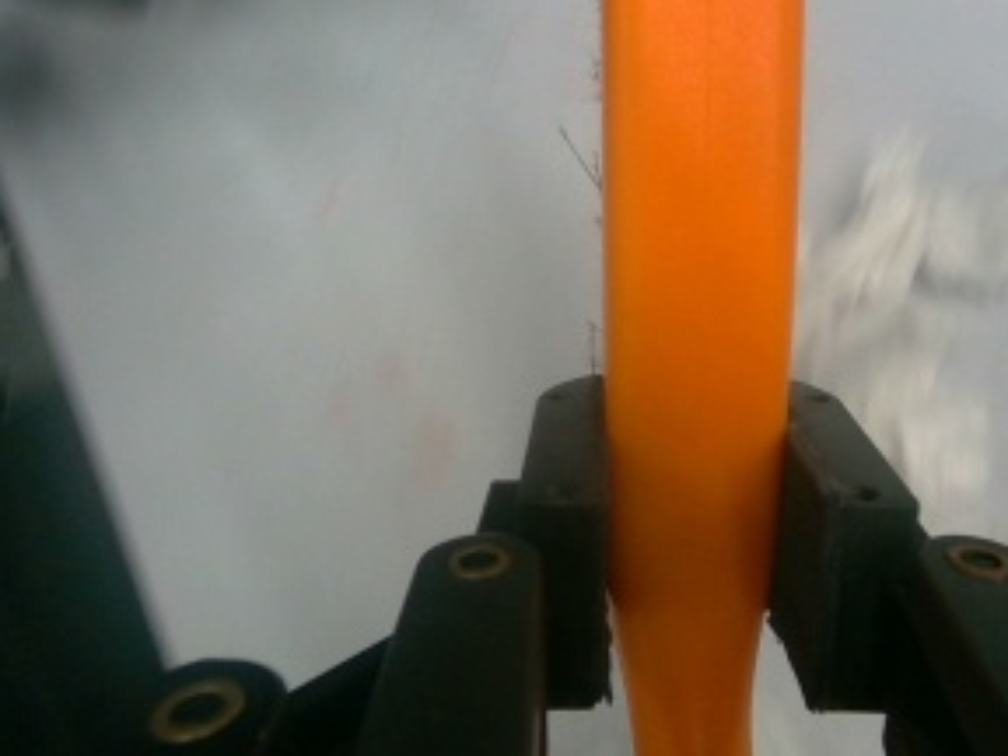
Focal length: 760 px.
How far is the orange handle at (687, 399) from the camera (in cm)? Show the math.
True size ≈ 2.1 cm
Edge pixels: (603, 399), (785, 399)
Size in the image = 785 − 603 = 182 px
Distance = focal length × true size / size in the image = 760 × 2.1 / 182 = 8.8 cm
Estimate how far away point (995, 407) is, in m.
0.220
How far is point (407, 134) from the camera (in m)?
0.289
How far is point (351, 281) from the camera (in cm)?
27.3
